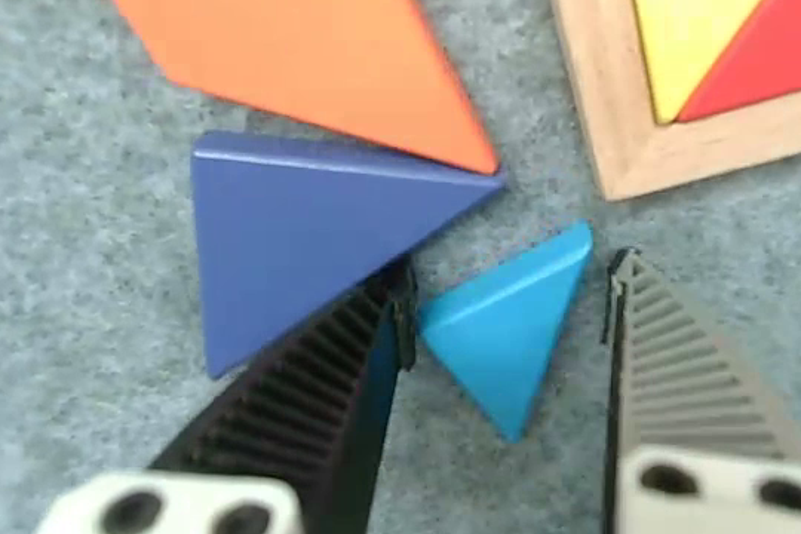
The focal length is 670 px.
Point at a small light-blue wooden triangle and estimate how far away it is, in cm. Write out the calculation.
Position in the image: (499, 338)
Endpoints: (445, 291), (560, 336)
Apparent size = √((560 - 445)² + (336 - 291)²) = 123 px
Real size ≈ 2.1 cm
Distance = focal length × real size / apparent size = 670 × 2.1 / 123 = 11.4 cm
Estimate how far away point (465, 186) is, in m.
0.101
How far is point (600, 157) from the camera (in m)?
0.100
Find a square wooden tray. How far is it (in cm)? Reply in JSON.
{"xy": [576, 64], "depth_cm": 9.4}
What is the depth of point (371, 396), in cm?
10.1
